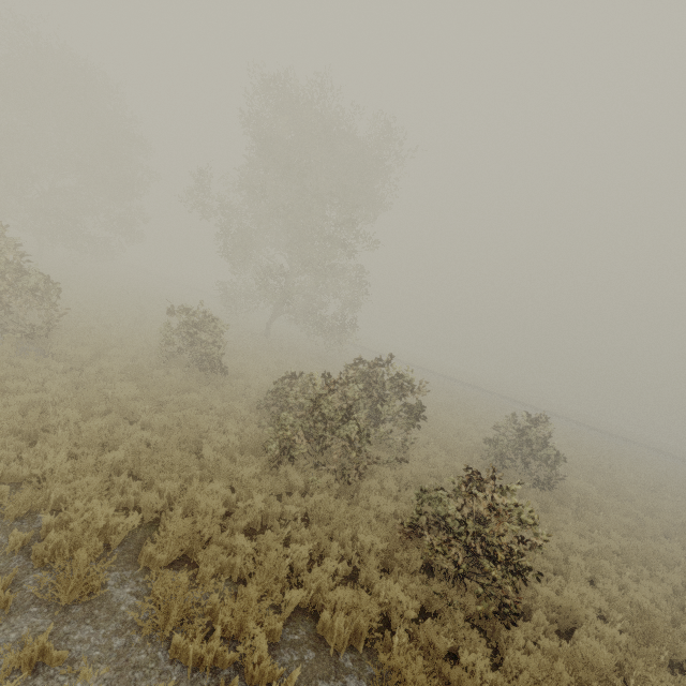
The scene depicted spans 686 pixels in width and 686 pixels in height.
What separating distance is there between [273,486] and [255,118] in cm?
2359

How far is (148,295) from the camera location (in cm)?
2902

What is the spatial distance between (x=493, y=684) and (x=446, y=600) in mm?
1217

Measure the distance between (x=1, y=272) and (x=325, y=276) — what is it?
50.0 feet

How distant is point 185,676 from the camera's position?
398 cm

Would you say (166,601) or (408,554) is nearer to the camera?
(166,601)

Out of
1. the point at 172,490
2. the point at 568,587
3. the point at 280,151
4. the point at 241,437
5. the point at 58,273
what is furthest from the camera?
the point at 58,273

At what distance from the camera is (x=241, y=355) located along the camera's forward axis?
19.5m

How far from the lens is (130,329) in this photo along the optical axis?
1752 cm

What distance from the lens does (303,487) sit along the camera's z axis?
28.1 ft

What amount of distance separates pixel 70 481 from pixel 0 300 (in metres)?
8.91

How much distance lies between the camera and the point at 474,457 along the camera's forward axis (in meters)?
14.3

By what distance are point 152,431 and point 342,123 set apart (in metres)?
24.8

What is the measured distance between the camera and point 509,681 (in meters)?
5.31

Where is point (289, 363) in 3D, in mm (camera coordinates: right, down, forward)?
(-3398, 1339, 21969)

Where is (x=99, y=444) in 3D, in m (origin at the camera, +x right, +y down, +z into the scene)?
(-5.73, 2.38, 8.06)

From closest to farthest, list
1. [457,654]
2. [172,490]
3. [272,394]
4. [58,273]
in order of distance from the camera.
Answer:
[457,654] → [172,490] → [272,394] → [58,273]

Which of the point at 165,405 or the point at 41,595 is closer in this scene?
the point at 41,595

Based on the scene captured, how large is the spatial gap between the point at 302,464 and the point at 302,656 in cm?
494

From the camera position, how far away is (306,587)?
5723mm

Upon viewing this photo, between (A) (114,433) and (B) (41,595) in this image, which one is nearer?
(B) (41,595)

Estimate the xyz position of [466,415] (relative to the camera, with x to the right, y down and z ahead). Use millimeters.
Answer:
(8183, 4782, 22672)

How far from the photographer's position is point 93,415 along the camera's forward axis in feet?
29.5
